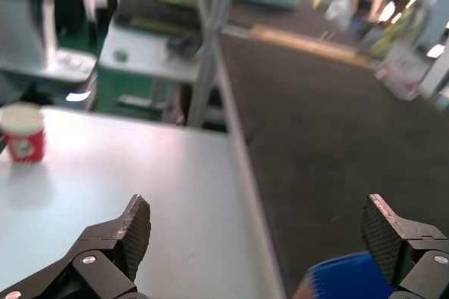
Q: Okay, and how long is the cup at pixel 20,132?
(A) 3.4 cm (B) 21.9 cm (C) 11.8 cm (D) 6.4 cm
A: (C) 11.8 cm
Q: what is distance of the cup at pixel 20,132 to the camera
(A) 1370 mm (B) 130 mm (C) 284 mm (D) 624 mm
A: (D) 624 mm
